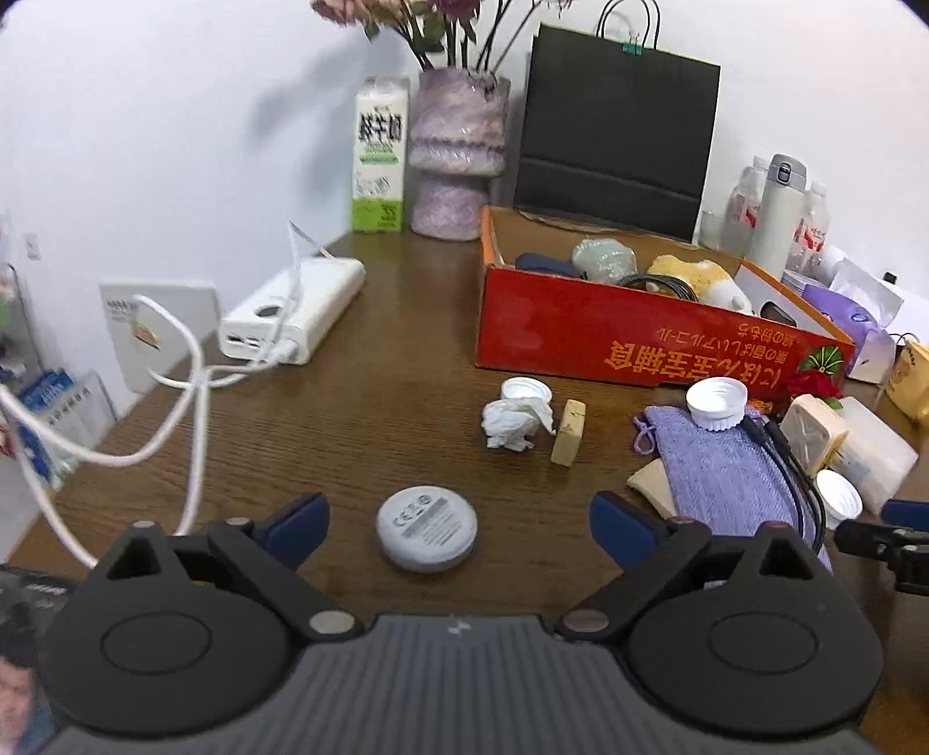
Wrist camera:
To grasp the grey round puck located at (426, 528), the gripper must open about 4.0 centimetres.
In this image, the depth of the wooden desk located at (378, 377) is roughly 26.9 centimetres.
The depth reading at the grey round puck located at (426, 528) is 16.5 centimetres.
